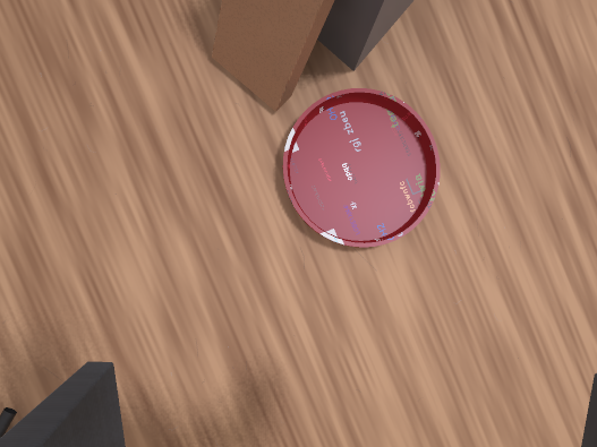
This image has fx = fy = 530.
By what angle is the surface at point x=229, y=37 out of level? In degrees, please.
71
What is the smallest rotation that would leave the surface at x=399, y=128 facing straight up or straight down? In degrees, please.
0
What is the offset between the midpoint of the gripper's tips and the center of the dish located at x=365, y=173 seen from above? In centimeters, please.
9.5
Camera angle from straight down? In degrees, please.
7
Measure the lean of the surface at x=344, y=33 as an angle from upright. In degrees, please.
0
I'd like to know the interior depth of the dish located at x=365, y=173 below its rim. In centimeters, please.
1.1
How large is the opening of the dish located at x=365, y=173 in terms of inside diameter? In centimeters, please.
8.3
